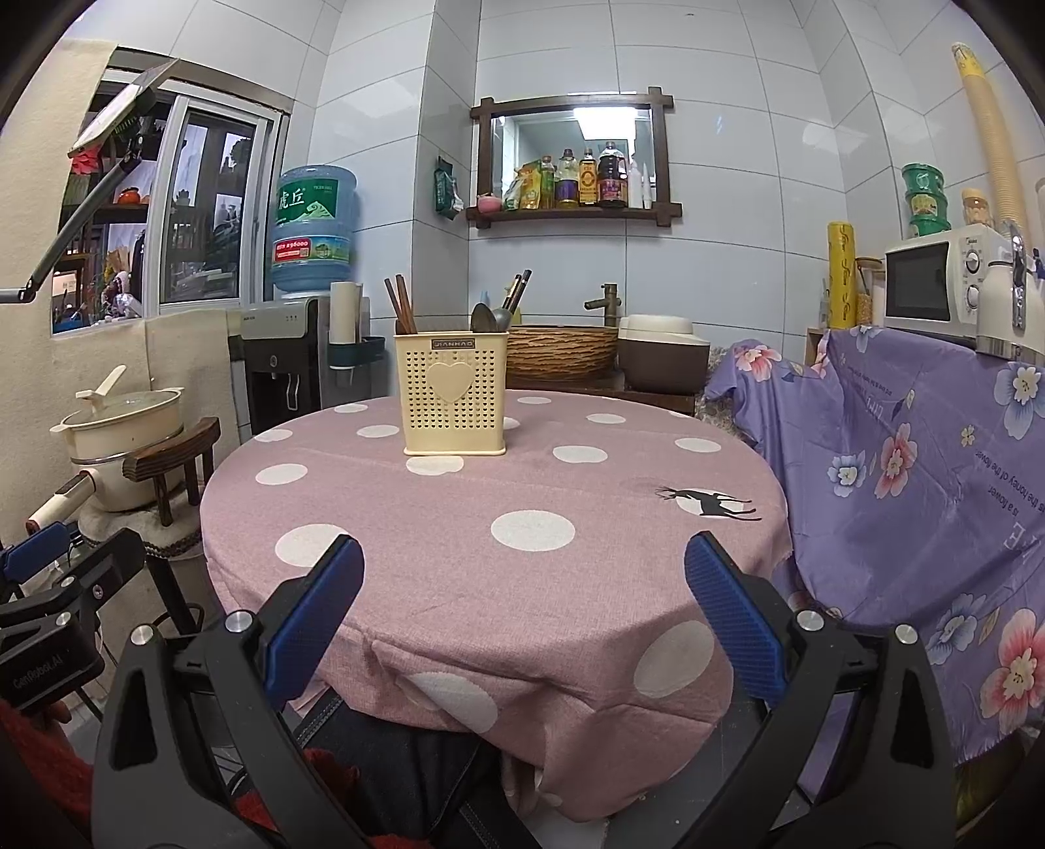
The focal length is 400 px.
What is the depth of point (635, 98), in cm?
107.1
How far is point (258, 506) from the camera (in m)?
0.342
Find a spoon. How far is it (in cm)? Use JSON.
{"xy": [484, 322], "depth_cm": 50.6}
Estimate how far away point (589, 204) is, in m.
1.202
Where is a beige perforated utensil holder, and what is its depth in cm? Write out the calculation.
Location: (451, 375)
Endpoints: (400, 393), (504, 393)
Apparent span = 504 − 400 = 104 px
Actual span ≈ 13.2 cm
Depth = focal length × actual span ÷ apparent span = 400 × 13.2 ÷ 104 = 50.8 cm
